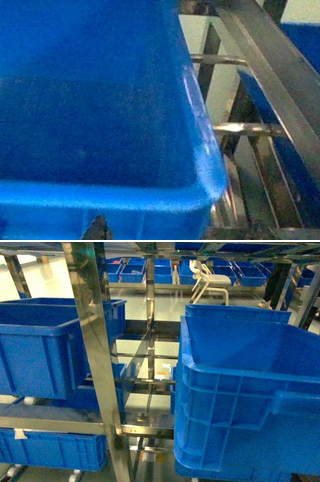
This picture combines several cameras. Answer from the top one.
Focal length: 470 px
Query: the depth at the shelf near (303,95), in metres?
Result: 0.655 m
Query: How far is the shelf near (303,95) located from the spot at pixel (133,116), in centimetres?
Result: 24.3 cm
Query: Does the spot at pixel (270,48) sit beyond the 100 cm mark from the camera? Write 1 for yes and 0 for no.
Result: 0
